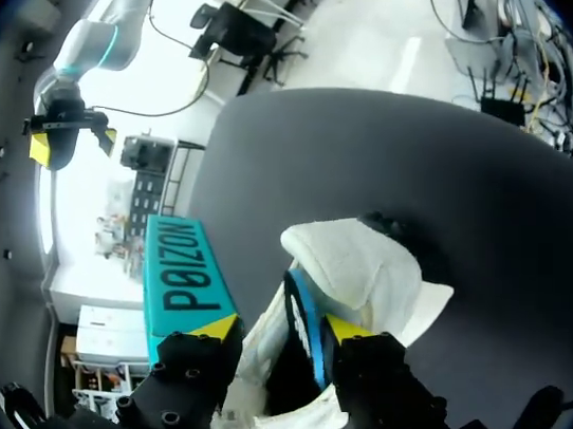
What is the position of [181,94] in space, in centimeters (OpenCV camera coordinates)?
(-129.3, -152.6, 227.7)

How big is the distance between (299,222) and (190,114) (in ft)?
9.22

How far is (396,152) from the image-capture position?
0.18 m

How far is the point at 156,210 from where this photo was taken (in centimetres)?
244.4

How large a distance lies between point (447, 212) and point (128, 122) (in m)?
3.08

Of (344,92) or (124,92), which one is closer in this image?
(344,92)

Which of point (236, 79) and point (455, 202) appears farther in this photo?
point (236, 79)

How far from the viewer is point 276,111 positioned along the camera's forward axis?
0.38 m

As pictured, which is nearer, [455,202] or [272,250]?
[455,202]

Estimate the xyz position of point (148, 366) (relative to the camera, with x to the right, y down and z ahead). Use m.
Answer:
(-1.750, 1.867, 1.919)

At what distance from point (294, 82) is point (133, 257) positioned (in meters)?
3.09

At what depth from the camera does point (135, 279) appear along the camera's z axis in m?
2.87

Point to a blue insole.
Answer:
(303,315)

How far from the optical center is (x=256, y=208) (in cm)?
36.6

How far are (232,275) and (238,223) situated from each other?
99mm

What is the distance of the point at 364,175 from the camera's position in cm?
20.8

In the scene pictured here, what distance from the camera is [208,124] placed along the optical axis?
8.590 ft

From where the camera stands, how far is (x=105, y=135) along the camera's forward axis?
0.20 meters
